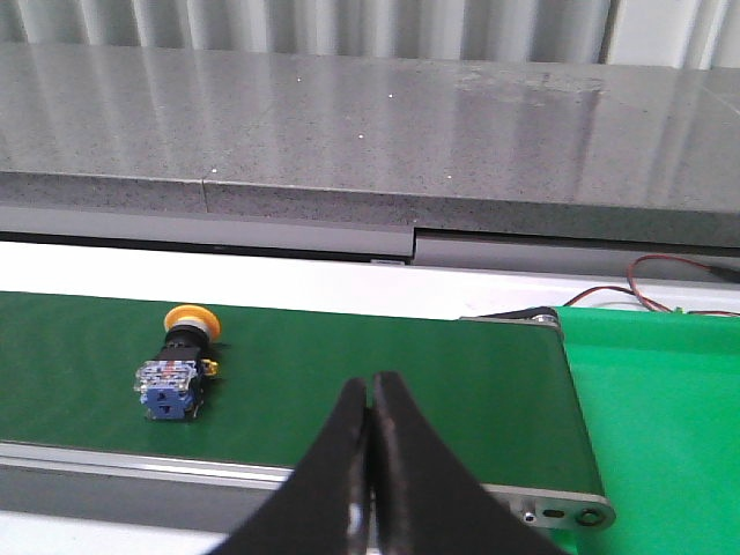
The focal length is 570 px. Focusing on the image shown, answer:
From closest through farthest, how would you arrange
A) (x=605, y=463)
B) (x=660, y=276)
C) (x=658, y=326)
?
(x=605, y=463) → (x=658, y=326) → (x=660, y=276)

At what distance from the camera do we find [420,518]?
0.215ft

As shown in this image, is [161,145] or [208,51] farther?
[208,51]

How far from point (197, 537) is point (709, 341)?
0.449 meters

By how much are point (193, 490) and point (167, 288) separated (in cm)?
29.6

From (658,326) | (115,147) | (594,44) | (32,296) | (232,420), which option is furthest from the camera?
(594,44)

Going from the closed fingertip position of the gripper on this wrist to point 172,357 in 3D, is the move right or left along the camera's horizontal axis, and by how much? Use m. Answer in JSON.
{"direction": "left", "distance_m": 0.129}

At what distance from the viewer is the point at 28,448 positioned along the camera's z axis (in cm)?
34.6

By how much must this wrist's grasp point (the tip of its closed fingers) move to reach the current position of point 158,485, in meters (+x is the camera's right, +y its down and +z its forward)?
(-0.128, 0.101, 0.230)

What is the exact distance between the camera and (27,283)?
1.985ft

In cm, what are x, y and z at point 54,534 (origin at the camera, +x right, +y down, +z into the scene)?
(-20.1, 17.5, 37.0)

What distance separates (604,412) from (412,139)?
0.408m

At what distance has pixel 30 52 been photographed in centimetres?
105.1

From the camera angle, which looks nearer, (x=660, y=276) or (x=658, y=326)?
(x=658, y=326)

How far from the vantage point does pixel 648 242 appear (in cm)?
59.5

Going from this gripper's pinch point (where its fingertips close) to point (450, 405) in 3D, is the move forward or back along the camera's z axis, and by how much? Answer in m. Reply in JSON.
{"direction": "forward", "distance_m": 0.256}

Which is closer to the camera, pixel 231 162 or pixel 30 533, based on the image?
pixel 30 533

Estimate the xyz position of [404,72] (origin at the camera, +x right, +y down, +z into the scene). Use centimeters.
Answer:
(6.7, -33.8, 100.6)

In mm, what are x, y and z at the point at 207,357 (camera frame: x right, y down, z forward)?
(-113, 67, 408)

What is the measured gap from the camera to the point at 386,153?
0.682 metres

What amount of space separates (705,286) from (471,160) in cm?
28.5

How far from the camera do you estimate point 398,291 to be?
1.962 ft

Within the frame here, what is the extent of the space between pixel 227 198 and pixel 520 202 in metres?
0.307

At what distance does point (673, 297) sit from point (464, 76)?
558 mm

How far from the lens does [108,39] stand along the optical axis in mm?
1109

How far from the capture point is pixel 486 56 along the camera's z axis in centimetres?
109.7

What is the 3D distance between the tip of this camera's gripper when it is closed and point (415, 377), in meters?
0.284
